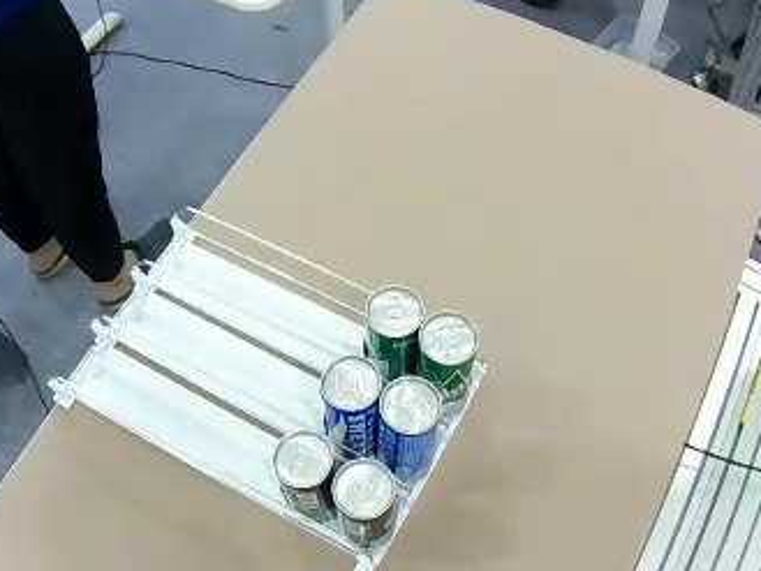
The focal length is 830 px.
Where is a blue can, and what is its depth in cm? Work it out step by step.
Location: (408, 398)
Endpoints: (380, 428), (438, 428)
Size in pixels = 438 - 380 = 58 px
Real size: about 4.7 cm
Depth = focal length * real size / size in pixels = 830 * 4.7 / 58 = 67.3 cm
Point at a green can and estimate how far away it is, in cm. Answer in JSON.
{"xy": [449, 338], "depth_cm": 70.4}
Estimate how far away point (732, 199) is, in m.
0.912
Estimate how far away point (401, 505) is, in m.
0.769
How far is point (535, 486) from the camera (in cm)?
78.4
